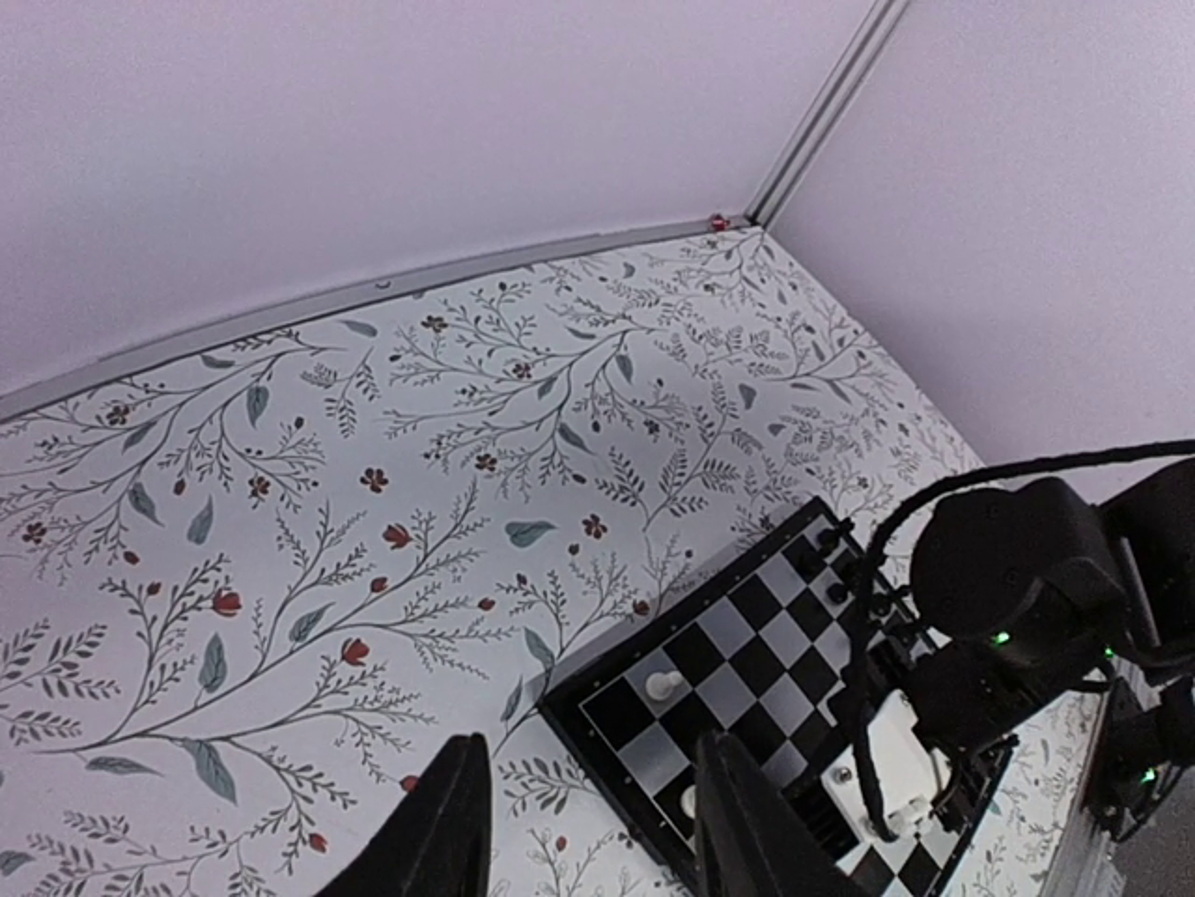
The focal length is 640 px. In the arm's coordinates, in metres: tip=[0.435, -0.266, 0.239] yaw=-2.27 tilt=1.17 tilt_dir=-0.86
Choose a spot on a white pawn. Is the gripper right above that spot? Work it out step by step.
White pawn: at (661, 683)
Spot straight below the gripper: (420, 832)
Gap right in the picture ≈ 0.123 m
Gap up in the picture ≈ 0.092 m
Picture right, in the arm's axes = (cos(yaw), sin(yaw)) = (cos(-2.27), sin(-2.27)) = (-0.644, -0.765)
Picture up, in the arm's axes = (-sin(yaw), cos(yaw)) = (0.765, -0.644)
Move = gap right * picture right + gap up * picture up = 0.123 * (-0.644, -0.765) + 0.092 * (0.765, -0.644) = (-0.009, -0.153) m
New position = tip + move = (0.435, -0.266) + (-0.009, -0.153) = (0.426, -0.419) m
Distance to move = sqrt((-0.009)^2 + (-0.153)^2) = 0.153 m
Lined up (within 0.02 m)? 0.153 >= 0.02, so no
